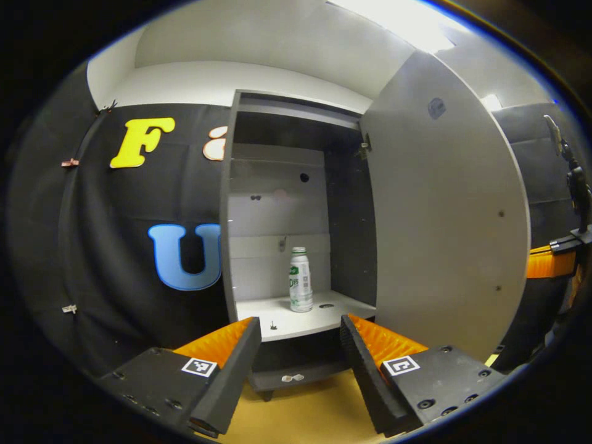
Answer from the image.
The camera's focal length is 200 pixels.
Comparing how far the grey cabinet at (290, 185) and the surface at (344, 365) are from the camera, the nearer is the surface at (344, 365).
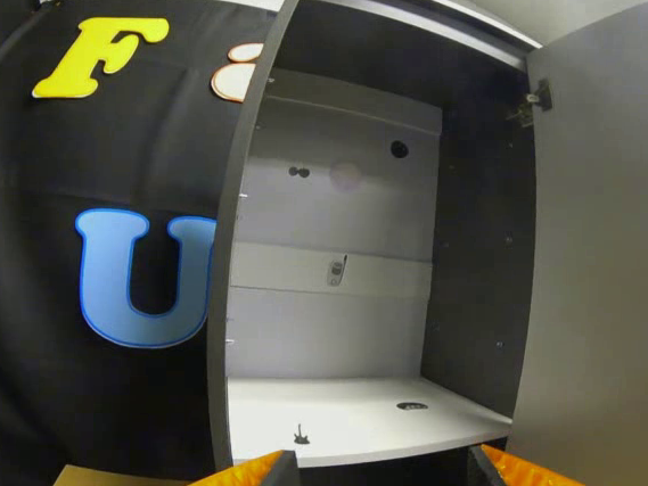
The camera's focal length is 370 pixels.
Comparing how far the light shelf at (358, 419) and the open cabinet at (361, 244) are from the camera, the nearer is the light shelf.
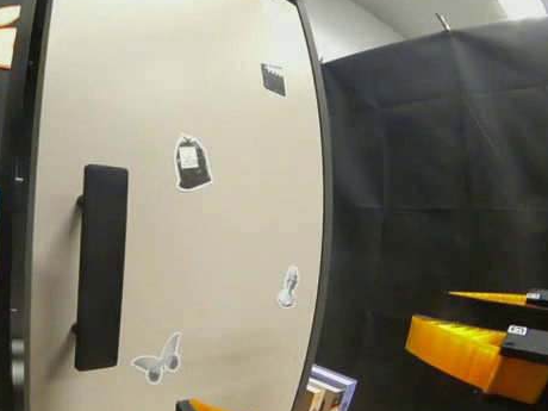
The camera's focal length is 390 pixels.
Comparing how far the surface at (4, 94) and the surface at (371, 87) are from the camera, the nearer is the surface at (4, 94).
